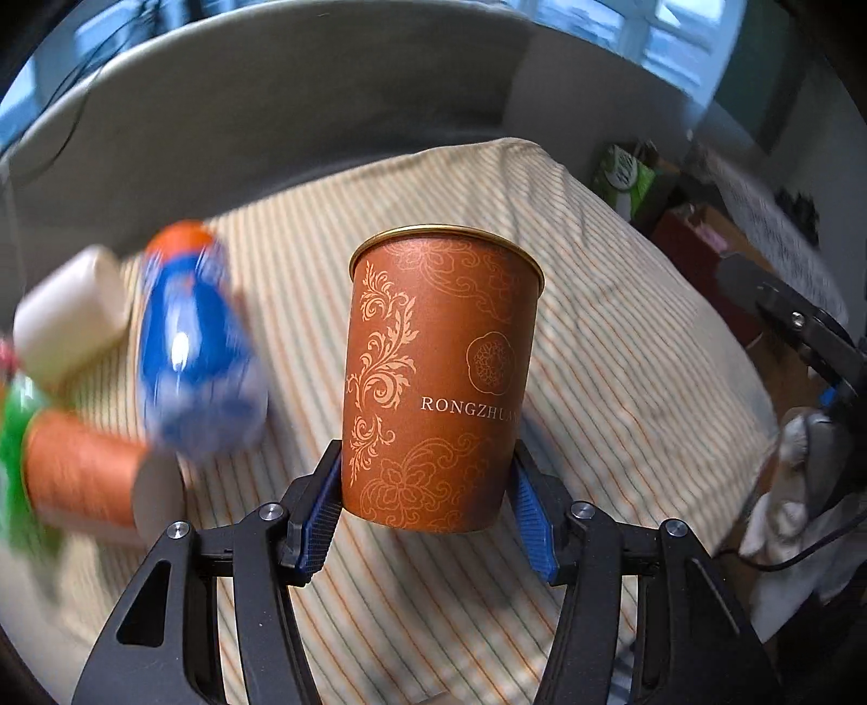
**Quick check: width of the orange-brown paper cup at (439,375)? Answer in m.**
roughly 0.056m

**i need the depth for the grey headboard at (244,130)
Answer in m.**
Its depth is about 0.232m.

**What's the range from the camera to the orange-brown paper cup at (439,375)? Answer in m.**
It's 0.086m away.

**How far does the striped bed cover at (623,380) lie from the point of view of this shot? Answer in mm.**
Its depth is about 186mm.

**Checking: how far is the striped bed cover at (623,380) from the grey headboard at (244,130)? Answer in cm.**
Looks like 38.8cm.

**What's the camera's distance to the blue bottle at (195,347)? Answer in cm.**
10.9cm or so.

